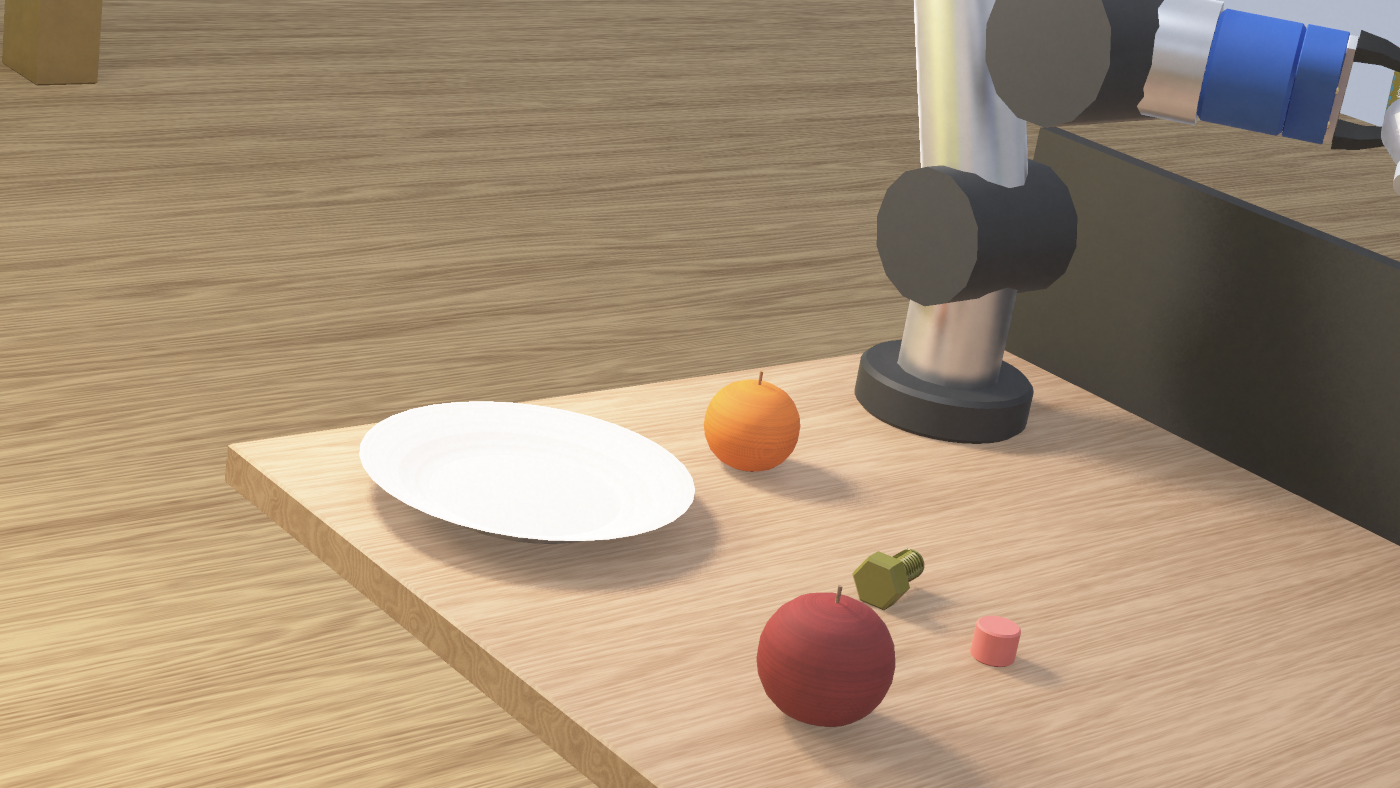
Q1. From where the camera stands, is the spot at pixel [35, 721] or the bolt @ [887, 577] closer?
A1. bolt @ [887, 577]

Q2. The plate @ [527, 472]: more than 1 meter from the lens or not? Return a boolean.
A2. True

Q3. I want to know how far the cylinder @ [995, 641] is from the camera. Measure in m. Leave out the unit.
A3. 1.39

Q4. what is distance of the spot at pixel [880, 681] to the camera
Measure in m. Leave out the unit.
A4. 1.27

